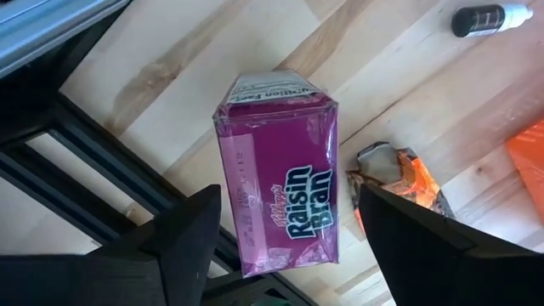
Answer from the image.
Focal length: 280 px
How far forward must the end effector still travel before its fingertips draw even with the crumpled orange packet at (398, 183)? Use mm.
It's 86 millimeters.
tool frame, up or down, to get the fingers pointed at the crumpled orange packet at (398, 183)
Shift down.
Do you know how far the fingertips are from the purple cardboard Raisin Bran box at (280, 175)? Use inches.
Roughly 0.7 inches.
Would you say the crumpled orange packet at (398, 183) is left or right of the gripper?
I'm going with right.
